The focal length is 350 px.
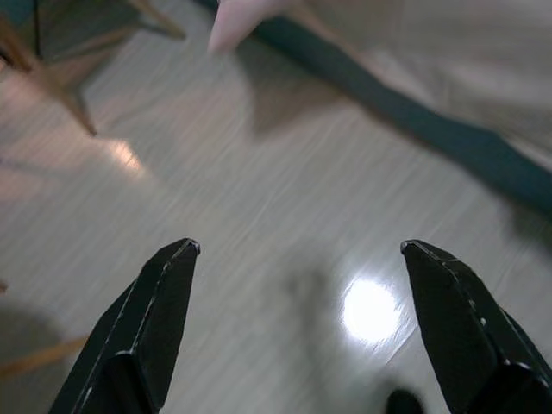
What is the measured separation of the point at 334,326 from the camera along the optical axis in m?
0.680

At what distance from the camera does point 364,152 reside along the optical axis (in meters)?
0.795

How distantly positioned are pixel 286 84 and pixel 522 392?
2.953ft

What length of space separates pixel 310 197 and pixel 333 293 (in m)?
0.215

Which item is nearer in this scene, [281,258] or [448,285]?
[448,285]

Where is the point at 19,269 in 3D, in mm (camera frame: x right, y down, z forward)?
(-661, 162, 894)

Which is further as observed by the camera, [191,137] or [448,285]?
[191,137]

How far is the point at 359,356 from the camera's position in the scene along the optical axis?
2.145ft

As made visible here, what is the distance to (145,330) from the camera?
0.230 ft

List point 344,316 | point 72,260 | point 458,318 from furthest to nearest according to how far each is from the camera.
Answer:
point 72,260 → point 344,316 → point 458,318

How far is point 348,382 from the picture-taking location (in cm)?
64.5

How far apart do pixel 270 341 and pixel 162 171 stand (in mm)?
491

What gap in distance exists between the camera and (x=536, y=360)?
64mm

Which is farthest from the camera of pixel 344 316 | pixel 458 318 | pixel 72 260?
pixel 72 260

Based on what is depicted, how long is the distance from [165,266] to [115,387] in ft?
0.092

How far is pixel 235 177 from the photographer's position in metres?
0.842

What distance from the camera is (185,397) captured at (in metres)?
0.704

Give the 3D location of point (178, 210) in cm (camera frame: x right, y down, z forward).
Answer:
(-23.9, 1.1, 84.6)

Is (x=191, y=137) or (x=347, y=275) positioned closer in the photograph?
(x=347, y=275)

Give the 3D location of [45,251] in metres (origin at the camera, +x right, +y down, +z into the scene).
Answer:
(-0.596, 0.116, 0.895)

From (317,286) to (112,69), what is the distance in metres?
0.874

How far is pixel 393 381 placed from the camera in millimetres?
626

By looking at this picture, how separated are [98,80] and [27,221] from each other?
0.450 m
